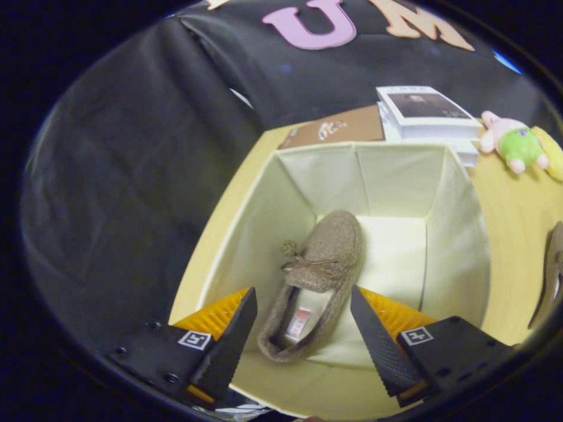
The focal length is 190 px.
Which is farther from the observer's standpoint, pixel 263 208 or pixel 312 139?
pixel 312 139

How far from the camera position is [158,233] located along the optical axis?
1.443 ft

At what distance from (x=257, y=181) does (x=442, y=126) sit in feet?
1.043

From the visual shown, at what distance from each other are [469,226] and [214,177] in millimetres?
639

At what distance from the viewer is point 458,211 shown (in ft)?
0.349

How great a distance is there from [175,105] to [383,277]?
736 millimetres

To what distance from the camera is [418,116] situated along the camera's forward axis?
0.240 metres

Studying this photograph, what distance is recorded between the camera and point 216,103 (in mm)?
593

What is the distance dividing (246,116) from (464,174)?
824mm

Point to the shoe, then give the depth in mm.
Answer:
(316, 275), 192 mm

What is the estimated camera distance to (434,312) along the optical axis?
11.9cm

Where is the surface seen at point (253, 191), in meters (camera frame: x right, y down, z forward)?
(-0.029, -0.023, 0.195)

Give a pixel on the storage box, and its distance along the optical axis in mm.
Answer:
(458,234), 105 mm

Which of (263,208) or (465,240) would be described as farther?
(263,208)

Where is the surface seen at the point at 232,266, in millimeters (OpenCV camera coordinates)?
(-47, 59, 169)

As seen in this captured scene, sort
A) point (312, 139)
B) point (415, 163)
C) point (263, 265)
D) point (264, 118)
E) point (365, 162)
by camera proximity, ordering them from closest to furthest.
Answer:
point (415, 163) < point (365, 162) < point (263, 265) < point (312, 139) < point (264, 118)

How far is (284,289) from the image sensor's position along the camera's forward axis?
227 mm

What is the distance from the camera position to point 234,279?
0.553 ft

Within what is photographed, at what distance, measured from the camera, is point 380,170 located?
180mm
